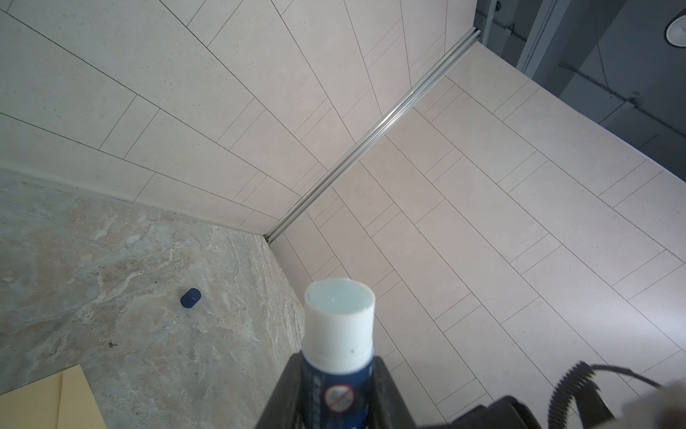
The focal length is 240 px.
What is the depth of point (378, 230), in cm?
79.7
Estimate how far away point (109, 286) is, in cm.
36.6
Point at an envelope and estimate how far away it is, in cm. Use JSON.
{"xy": [53, 403], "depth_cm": 24.8}
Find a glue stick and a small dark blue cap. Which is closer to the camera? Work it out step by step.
Glue stick: at (339, 300), depth ≈ 7.7 cm
Small dark blue cap: at (191, 297), depth ≈ 44.4 cm
Compare the depths: 7.7 < 44.4
Closer: glue stick
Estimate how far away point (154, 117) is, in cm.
44.4
